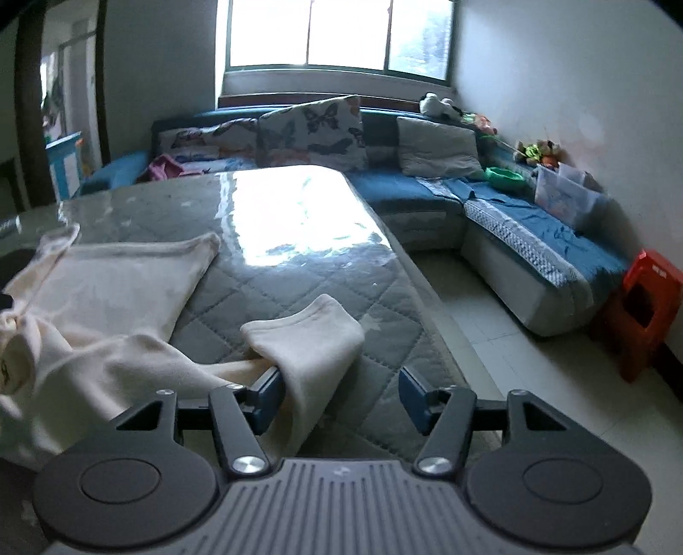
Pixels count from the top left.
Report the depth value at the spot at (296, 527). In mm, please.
41
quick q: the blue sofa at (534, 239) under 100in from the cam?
Yes.
